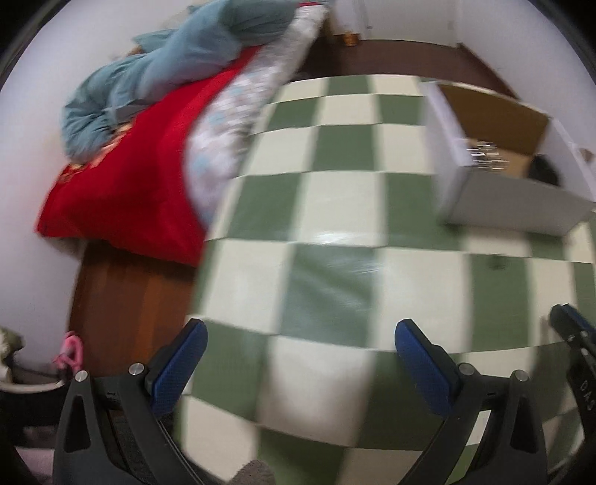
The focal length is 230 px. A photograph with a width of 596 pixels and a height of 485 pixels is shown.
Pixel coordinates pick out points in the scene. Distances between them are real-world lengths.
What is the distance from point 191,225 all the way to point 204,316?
0.208m

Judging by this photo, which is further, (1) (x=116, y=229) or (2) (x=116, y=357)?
(2) (x=116, y=357)

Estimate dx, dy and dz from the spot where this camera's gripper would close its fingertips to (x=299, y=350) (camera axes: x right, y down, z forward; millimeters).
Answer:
(0, 40, 33)

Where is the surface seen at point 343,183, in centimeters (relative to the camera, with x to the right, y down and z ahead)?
(4.2, -6.7, 21.1)

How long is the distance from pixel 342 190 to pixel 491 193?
5.30 inches

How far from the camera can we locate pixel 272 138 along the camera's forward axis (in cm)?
26.8

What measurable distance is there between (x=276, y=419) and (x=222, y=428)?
5.5 cm

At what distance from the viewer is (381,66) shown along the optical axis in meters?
1.069

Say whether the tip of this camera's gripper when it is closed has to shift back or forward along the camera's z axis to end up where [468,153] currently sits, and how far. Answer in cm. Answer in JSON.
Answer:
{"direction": "back", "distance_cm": 2.4}

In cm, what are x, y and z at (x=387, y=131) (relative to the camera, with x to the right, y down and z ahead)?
(10.2, -14.1, 22.5)

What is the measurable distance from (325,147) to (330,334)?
0.634 ft

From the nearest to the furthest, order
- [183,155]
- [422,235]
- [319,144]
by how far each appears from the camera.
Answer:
[422,235] → [319,144] → [183,155]

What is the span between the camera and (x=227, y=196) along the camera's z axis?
0.247 metres

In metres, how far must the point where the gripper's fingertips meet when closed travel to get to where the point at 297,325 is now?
0.046

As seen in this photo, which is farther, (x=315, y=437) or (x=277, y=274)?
(x=277, y=274)

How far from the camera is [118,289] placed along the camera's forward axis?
887 mm

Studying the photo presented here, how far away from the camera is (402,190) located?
0.629 ft

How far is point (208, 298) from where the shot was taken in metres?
0.202

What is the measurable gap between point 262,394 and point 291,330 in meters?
0.059

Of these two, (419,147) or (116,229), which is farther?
(116,229)

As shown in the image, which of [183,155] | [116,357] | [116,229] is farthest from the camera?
[116,357]

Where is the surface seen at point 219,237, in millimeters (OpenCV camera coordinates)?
(-83, -17, 227)

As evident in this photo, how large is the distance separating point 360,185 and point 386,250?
0.231 ft

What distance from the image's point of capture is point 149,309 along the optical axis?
0.778 m

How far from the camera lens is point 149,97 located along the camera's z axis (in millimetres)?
402

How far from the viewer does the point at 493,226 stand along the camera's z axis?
147 millimetres

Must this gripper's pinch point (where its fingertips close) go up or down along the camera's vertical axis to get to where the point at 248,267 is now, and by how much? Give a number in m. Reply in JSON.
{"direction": "up", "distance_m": 0.022}
